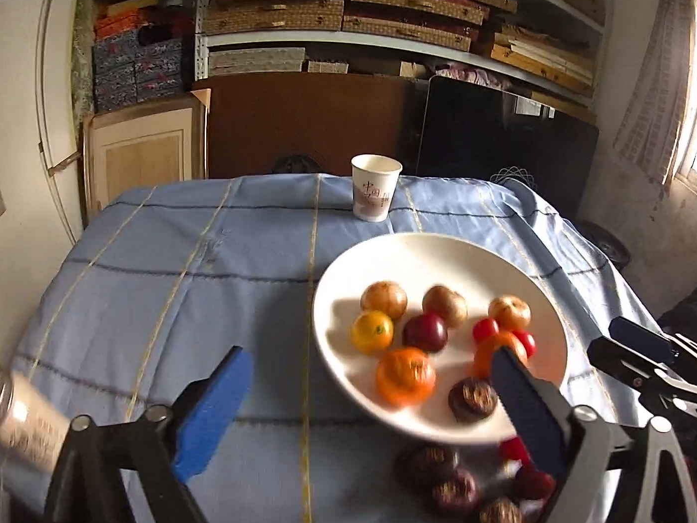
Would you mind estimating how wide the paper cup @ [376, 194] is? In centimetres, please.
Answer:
6.1
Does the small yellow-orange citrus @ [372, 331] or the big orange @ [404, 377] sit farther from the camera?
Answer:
small yellow-orange citrus
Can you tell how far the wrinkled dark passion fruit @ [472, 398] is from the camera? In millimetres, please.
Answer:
211
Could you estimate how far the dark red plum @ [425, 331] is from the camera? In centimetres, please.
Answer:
24.8
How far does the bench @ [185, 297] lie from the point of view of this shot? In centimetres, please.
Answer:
28.8
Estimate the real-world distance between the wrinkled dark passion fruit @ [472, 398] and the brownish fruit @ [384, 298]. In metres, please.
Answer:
0.116
